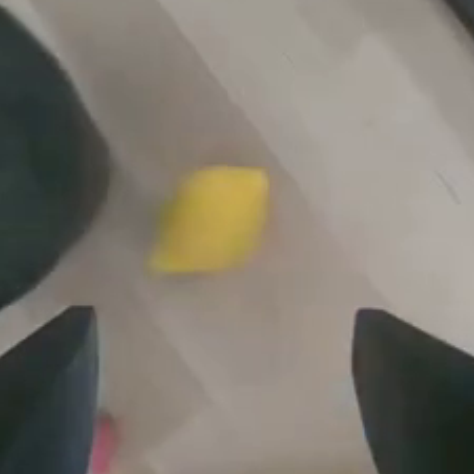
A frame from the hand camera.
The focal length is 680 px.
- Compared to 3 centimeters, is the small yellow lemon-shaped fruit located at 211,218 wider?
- Yes.
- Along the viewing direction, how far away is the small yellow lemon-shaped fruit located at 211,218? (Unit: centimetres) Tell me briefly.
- Somewhere near 29.6 centimeters.
